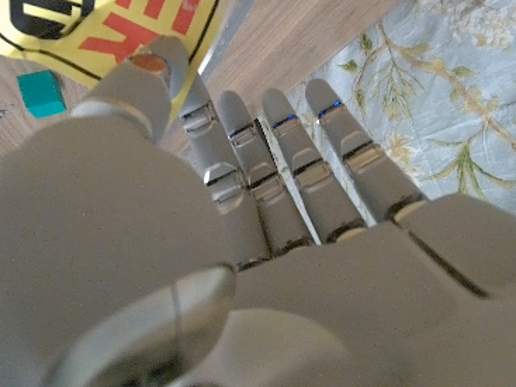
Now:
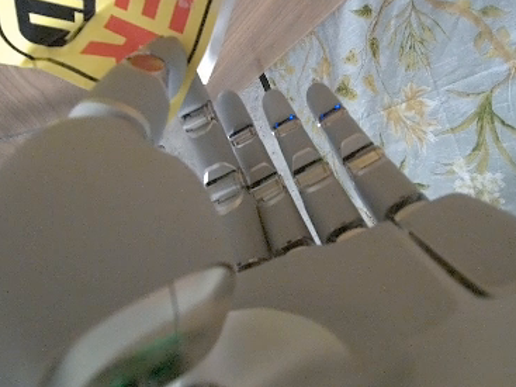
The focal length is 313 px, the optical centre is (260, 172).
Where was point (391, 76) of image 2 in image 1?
[376, 125]
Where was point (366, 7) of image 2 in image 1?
[351, 63]
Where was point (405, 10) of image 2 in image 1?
[387, 67]
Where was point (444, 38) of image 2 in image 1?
[423, 93]
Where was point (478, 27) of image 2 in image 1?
[453, 85]
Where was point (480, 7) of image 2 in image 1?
[453, 68]
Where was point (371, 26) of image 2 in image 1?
[357, 79]
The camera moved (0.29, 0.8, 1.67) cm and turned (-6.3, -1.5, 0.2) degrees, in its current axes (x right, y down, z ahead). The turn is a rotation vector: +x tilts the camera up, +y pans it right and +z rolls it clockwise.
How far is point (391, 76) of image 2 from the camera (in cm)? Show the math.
In image 1: (376, 125)
Lens distortion: small, but non-square pixels can throw off triangulation
Depth by eye ≈ 49.2 cm
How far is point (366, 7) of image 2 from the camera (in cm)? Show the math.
In image 1: (351, 63)
Lens distortion: small, but non-square pixels can throw off triangulation
Depth by eye ≈ 48.6 cm
